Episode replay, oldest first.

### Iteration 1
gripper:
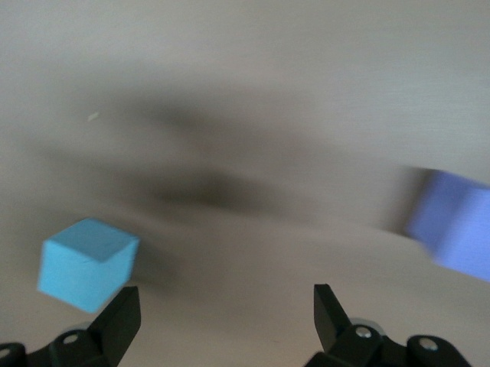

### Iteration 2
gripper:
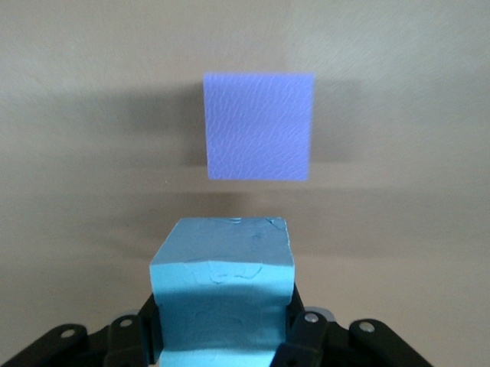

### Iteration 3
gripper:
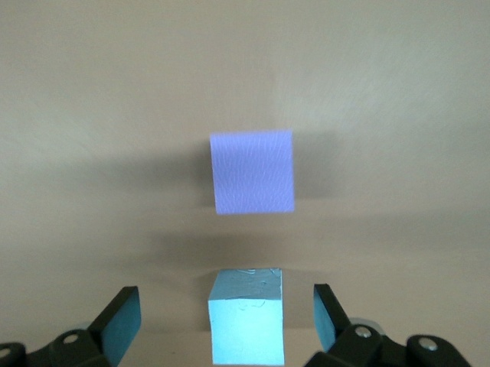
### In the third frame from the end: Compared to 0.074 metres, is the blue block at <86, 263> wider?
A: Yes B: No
A

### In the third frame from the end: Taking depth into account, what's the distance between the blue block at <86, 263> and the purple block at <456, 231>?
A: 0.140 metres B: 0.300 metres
B

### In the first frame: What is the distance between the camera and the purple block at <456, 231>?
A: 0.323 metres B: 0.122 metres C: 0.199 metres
C

